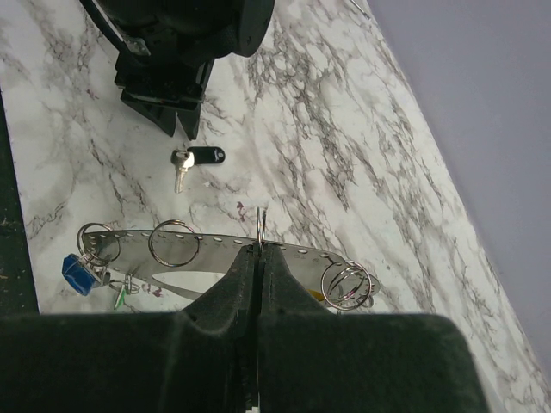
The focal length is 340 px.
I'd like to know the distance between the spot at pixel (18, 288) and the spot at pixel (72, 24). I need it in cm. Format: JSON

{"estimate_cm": 29.3}

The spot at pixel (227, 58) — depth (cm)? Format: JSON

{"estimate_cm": 47.9}

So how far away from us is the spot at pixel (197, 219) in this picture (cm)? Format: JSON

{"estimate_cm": 36.8}

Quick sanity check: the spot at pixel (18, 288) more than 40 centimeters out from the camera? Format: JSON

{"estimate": false}

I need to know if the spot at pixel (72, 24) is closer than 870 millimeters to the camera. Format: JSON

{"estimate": true}

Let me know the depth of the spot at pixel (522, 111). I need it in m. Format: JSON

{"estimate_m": 0.588}

